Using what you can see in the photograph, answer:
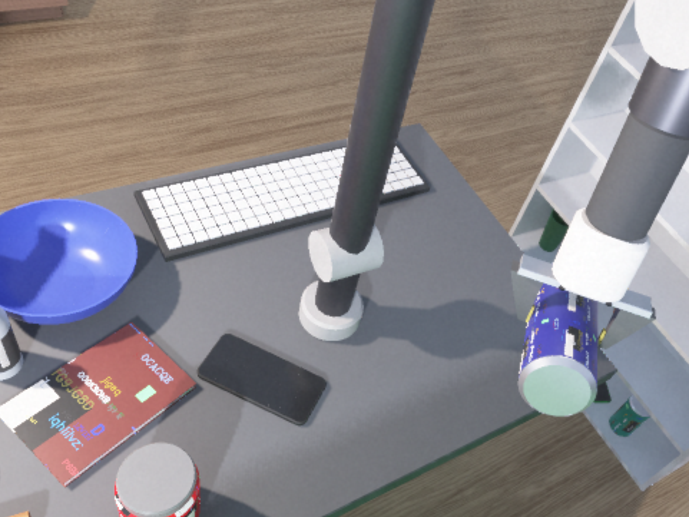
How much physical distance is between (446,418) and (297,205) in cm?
39.0

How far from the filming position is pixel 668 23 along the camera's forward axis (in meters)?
0.365

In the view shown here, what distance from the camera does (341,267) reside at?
0.803 m

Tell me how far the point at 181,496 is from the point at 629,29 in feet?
3.979

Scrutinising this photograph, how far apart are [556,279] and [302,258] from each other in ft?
1.855

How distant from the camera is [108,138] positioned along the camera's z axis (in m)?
2.097

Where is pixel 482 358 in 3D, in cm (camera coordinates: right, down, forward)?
(19.0, 13.9, 93.7)

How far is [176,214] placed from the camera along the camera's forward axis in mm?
996

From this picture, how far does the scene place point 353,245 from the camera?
0.793 meters

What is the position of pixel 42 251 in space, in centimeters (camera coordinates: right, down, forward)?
(-38.8, -0.8, 92.8)

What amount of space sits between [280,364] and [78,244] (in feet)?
1.031

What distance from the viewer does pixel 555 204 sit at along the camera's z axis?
1628 millimetres

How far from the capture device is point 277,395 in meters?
0.846

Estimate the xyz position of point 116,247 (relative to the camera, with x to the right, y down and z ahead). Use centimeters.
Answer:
(-29.5, -1.4, 92.9)

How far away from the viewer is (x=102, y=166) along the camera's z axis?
2021 millimetres

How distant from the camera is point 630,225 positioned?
427 mm
